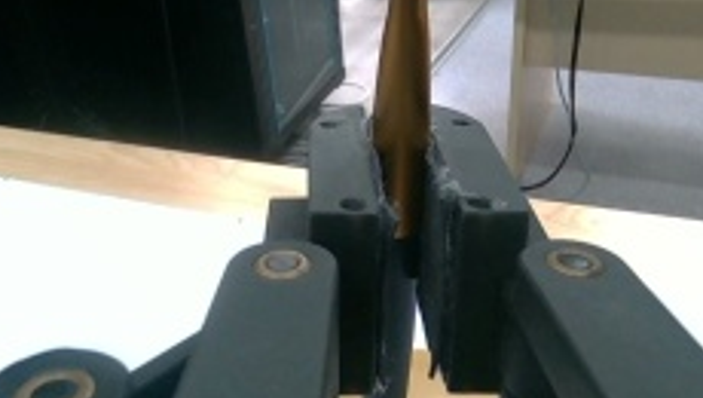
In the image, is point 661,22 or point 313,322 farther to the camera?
point 661,22

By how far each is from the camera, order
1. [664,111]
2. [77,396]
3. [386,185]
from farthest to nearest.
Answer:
[664,111] → [386,185] → [77,396]

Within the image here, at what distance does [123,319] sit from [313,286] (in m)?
0.304

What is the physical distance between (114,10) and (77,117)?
30.8cm

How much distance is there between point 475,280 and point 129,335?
0.292m

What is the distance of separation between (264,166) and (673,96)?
6.313 ft

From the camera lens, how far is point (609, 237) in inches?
15.85

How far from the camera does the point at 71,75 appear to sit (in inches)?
61.96

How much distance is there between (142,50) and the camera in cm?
147.5

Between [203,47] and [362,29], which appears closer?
[203,47]

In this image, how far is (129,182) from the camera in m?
0.508

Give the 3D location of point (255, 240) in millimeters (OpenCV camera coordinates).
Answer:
(-58, 25, 400)

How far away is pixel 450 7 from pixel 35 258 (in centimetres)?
292.8

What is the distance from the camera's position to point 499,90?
2260 mm

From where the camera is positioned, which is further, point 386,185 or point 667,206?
point 667,206

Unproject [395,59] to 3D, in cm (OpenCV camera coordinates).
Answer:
(0.6, -2.0, 9.6)

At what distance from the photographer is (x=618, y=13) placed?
1363mm

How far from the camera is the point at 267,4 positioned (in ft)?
5.529

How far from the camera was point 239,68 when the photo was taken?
1594 millimetres

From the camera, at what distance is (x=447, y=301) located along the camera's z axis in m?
0.086

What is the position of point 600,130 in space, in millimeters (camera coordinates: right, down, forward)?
(730, -202, 1943)

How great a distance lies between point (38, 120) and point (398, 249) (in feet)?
5.321

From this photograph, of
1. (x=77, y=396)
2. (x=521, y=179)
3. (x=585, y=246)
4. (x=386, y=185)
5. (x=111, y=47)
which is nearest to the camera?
(x=77, y=396)
